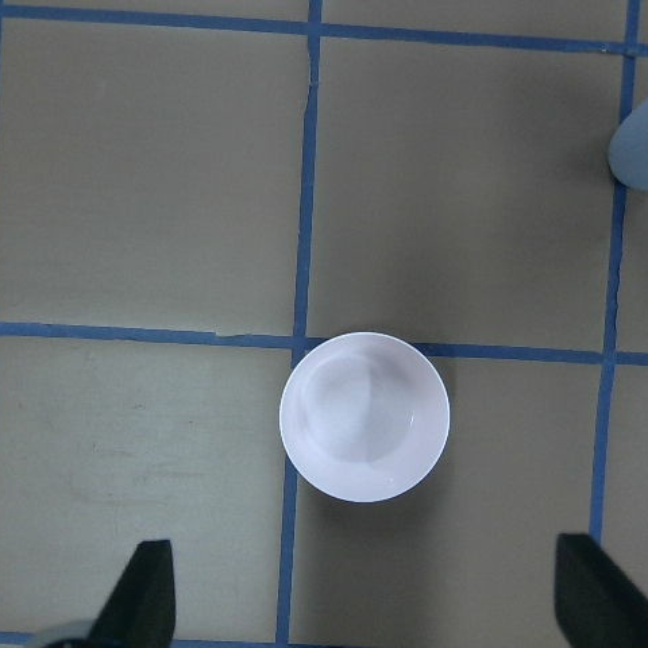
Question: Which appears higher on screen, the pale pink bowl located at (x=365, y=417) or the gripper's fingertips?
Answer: In the photo, the pale pink bowl located at (x=365, y=417) appears higher than the gripper's fingertips.

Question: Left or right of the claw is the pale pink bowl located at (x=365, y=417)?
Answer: For the pale pink bowl located at (x=365, y=417), it's right.

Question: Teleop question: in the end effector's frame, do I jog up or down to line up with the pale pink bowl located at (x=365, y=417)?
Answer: To aim directly at the pale pink bowl located at (x=365, y=417), the end effector must shift, in its own frame, down.

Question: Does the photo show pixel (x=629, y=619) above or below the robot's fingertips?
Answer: In the photo, pixel (x=629, y=619) is below the robot's fingertips.

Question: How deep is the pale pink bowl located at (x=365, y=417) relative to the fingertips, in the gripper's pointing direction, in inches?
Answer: The pale pink bowl located at (x=365, y=417): 12.5 inches.

